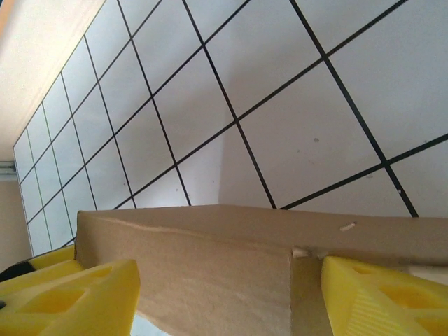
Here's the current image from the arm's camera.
<question>Fingertips to the paper box at 196,266: how far (centimeters)? Leave out the unit.</question>
<answer>2.4</answer>
